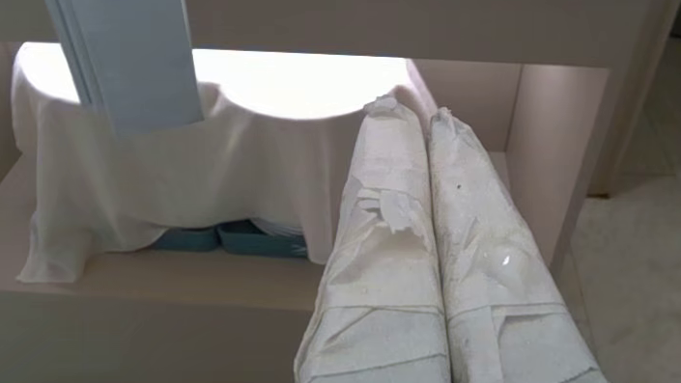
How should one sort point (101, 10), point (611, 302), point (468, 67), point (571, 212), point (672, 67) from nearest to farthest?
point (101, 10) → point (571, 212) → point (468, 67) → point (611, 302) → point (672, 67)

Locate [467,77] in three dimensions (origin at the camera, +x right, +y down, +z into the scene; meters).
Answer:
(0.205, -0.184, 0.998)

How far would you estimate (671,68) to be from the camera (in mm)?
1846

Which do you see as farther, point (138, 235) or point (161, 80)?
point (138, 235)

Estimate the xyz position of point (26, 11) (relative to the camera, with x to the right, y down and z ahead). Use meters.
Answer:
(-0.276, -0.160, 0.561)

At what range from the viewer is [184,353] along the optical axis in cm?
93.8

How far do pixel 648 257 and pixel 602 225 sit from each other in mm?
123

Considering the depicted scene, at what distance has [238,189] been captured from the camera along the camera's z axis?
2.660ft

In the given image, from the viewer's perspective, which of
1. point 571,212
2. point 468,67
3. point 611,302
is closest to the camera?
point 571,212

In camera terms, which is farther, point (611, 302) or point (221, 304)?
point (611, 302)

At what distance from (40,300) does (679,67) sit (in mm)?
1832

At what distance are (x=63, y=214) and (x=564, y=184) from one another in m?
0.642

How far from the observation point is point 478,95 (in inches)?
39.72

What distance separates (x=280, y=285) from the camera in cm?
86.6

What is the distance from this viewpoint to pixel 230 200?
82.3cm

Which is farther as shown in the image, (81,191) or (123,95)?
(81,191)

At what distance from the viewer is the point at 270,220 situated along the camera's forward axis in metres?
0.851

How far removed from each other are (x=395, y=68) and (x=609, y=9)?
1.054 ft

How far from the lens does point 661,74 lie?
1.827 meters

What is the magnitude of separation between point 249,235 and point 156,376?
11.64 inches

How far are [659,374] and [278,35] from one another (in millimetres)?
1050

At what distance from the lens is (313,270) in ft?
2.874

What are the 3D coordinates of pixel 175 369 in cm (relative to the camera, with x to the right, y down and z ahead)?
(-24.9, 26.9, 97.1)
